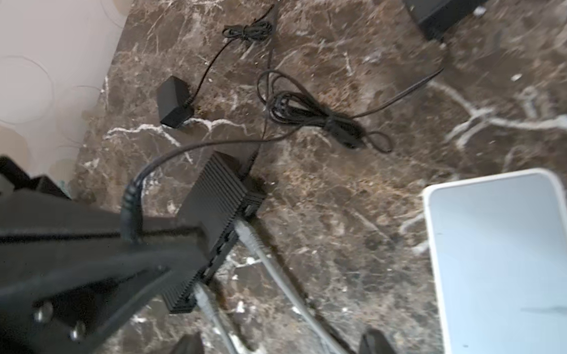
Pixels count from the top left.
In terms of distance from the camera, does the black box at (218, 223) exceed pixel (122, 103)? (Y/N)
N.

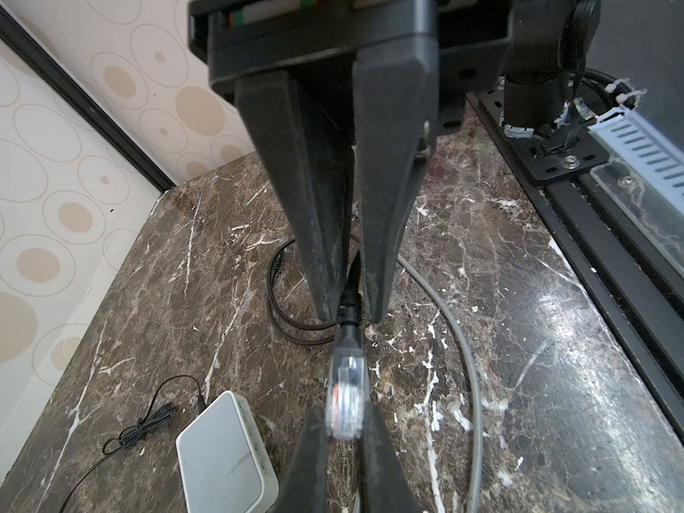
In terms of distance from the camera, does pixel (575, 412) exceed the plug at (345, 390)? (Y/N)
Y.

